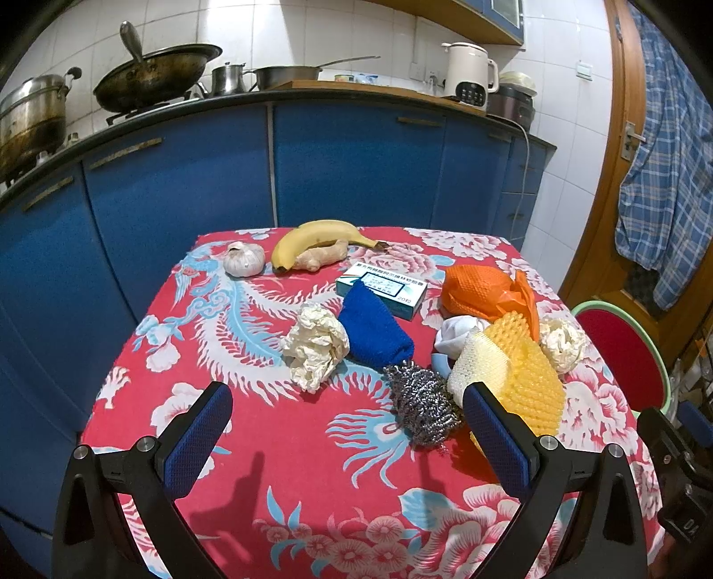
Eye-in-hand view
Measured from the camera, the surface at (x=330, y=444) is 17 cm away.
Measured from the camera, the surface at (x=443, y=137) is 62 cm away.
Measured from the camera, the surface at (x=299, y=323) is 19 cm away.
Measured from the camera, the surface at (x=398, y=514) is 13 cm away.
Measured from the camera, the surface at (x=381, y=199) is 66 cm away.
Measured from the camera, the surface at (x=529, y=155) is 85 cm away.
